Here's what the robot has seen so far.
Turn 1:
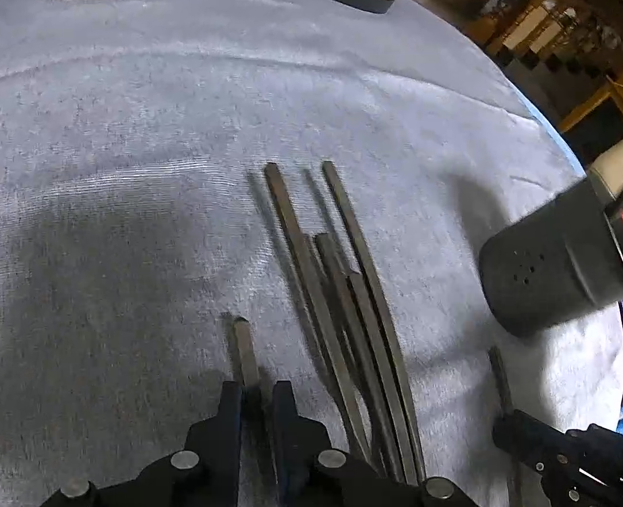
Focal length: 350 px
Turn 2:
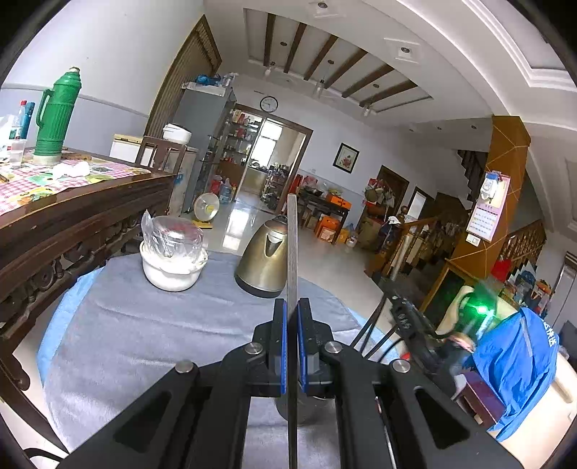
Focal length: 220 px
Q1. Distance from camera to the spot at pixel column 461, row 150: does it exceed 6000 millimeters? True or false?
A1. false

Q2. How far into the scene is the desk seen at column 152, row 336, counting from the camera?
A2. 336 millimeters

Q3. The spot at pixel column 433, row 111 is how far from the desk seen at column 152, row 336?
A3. 3647 millimeters

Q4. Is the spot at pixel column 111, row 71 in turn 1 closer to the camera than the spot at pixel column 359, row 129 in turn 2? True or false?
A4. true

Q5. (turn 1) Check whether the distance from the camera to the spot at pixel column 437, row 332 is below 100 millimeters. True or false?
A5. false

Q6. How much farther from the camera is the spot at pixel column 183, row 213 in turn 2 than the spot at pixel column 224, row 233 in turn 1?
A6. 2459 millimeters

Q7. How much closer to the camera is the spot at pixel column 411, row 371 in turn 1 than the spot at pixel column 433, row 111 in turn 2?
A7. 2031 millimeters

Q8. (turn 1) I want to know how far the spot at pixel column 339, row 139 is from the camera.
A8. 210 millimeters

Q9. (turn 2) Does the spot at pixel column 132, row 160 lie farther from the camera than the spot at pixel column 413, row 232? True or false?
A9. false

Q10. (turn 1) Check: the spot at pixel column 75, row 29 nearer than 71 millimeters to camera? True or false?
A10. false

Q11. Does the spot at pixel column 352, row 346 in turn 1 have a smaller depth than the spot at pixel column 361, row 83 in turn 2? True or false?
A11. true

